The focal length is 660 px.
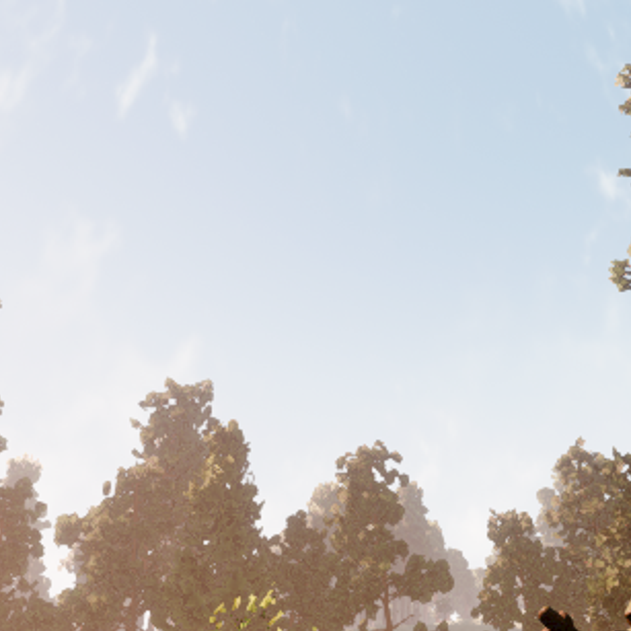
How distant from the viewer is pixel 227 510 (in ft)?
178

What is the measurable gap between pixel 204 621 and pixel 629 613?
51897 mm

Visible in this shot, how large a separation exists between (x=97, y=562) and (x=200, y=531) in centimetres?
805

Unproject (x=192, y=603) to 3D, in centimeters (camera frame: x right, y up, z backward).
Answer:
(-871, -2131, -4881)

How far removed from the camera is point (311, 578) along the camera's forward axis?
174 feet

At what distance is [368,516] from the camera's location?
54433 millimetres

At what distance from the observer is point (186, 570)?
50606 millimetres

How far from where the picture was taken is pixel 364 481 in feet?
180

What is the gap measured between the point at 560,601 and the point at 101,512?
3867cm

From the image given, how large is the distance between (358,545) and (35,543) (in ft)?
90.2

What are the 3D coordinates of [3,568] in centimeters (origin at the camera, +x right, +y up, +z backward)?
(-2529, -2121, -5747)

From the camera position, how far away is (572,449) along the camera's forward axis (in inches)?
2168

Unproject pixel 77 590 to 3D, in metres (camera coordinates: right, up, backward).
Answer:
(-17.00, -20.36, -49.88)

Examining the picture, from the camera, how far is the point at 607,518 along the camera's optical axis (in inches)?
2052

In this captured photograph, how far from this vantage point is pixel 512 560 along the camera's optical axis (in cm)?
4888

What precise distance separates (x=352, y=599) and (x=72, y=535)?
96.8ft

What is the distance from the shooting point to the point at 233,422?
2384 inches
